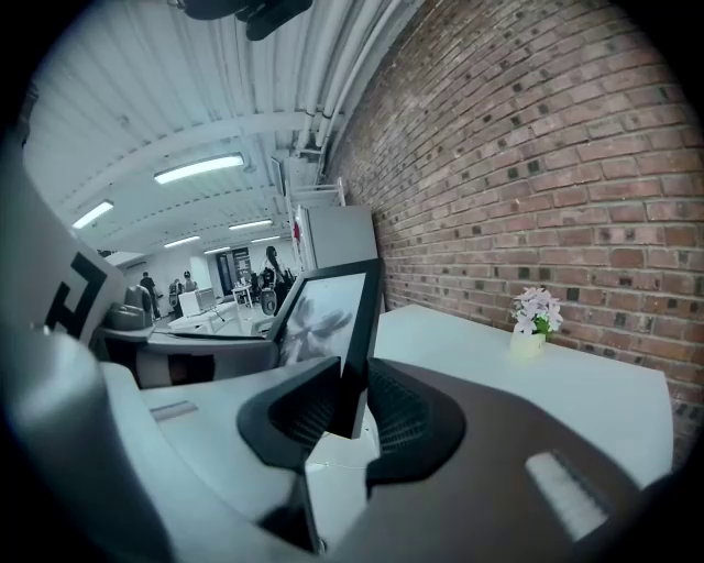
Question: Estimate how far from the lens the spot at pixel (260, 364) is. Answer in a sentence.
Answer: The camera is 0.11 m from the spot at pixel (260, 364).

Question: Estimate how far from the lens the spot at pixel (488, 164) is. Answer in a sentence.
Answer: The camera is 0.44 m from the spot at pixel (488, 164).

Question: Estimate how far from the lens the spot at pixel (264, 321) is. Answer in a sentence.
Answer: The camera is 1.35 m from the spot at pixel (264, 321).

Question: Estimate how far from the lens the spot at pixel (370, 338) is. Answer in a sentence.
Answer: The camera is 0.12 m from the spot at pixel (370, 338).

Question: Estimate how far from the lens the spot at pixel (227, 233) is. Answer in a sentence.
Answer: The camera is 3.53 m from the spot at pixel (227, 233).

